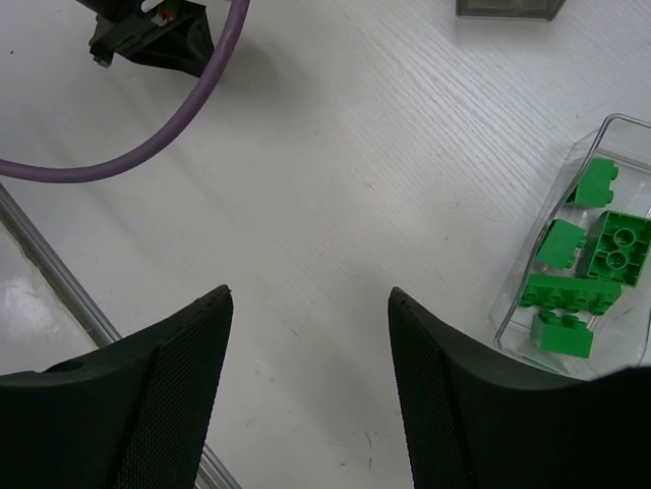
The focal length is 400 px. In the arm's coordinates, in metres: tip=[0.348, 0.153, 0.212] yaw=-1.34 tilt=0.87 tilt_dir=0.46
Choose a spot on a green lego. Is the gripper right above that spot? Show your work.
Green lego: pixel (550, 292)
Going straight down, the gripper lands at: (380, 258)
Error right in the picture ≈ 0.126 m
Error up in the picture ≈ -0.019 m
Picture right, in the arm's axes = (cos(yaw), sin(yaw)) = (cos(-1.34), sin(-1.34)) = (0.229, -0.973)
Picture up, in the arm's axes = (-sin(yaw), cos(yaw)) = (0.973, 0.229)
Move = error right × picture right + error up × picture up = 0.126 × (0.229, -0.973) + (-0.019) × (0.973, 0.229) = (0.010, -0.127) m
Target = tip + move = (0.348, 0.153) + (0.010, -0.127) = (0.358, 0.026) m
Distance to move = √(0.010² + (-0.127)²) = 0.127 m
Lined up (within 0.02 m)? 0.127 ≥ 0.02, so no
